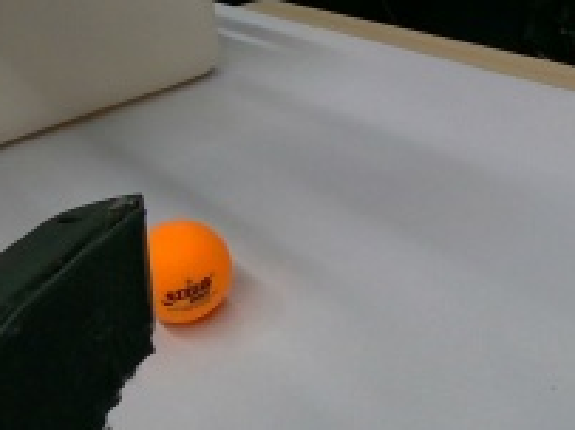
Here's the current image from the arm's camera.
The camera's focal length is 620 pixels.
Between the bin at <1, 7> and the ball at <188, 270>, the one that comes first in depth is the ball.
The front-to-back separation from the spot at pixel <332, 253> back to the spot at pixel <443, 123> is 3.8 in.
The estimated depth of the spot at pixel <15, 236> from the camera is 13.1 in.
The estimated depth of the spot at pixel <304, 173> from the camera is 13.8 in.
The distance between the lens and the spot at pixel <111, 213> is 3.3 in.
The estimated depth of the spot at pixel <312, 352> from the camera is 9.4 in.
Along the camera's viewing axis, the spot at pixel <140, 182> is 14.4 in out.
